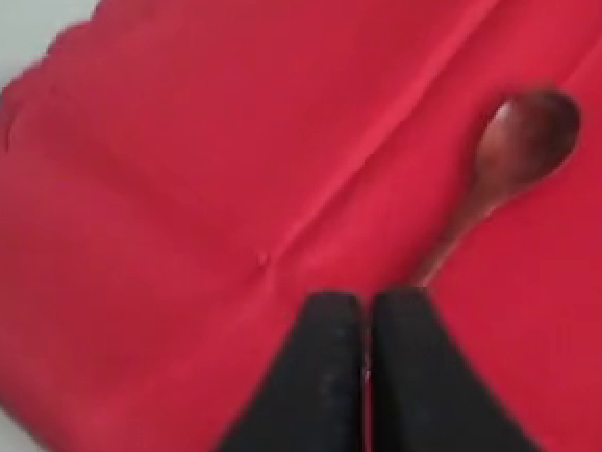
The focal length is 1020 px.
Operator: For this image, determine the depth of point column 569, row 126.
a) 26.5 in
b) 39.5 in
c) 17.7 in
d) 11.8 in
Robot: c
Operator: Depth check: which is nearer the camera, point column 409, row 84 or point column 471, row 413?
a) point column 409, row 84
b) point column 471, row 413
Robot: b
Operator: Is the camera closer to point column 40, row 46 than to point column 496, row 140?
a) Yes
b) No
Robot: b
